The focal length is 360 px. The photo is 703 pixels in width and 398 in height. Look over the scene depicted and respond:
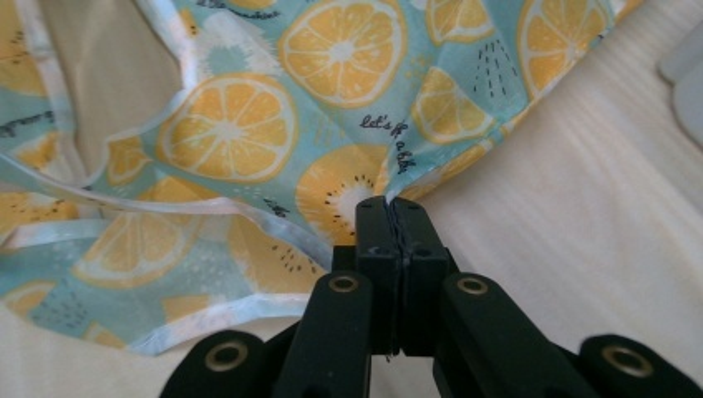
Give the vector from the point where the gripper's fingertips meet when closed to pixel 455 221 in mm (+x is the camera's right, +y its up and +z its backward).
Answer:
(28, -2, -16)

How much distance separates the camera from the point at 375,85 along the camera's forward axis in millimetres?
133

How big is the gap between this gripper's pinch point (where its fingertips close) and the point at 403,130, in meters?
0.03

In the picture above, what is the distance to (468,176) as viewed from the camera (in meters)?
0.13

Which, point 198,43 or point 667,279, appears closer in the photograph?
point 667,279

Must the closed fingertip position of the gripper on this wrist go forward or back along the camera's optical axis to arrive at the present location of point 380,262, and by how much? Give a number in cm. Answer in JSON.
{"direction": "back", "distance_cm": 3.9}

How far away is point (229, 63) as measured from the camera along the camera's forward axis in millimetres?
142

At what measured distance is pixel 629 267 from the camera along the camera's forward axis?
119 mm

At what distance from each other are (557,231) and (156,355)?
0.430ft

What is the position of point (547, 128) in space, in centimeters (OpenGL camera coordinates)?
(7.7, 2.7, -13.9)

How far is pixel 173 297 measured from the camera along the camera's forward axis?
10.1 cm

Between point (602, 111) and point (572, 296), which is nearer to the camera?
point (572, 296)

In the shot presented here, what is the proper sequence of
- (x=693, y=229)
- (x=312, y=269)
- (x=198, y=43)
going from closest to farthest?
(x=312, y=269) → (x=693, y=229) → (x=198, y=43)

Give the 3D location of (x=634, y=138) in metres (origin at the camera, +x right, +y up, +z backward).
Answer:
(0.108, 0.023, -0.136)

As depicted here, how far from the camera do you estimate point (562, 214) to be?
0.13 metres

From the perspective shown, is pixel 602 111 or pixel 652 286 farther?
pixel 602 111

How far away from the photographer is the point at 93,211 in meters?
0.12

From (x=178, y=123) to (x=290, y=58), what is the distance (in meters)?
0.05

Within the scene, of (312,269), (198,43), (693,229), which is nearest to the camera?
(312,269)

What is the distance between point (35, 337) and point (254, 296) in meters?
0.07

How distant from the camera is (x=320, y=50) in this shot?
145 millimetres

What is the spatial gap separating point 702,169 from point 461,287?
4.98 inches

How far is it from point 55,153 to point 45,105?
2.9cm

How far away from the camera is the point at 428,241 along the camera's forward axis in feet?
0.26

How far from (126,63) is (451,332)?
174mm

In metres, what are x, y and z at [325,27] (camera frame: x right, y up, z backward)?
(-0.011, 0.072, -0.150)

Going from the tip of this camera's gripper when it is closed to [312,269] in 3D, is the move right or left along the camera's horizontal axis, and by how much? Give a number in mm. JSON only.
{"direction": "left", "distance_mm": 20}
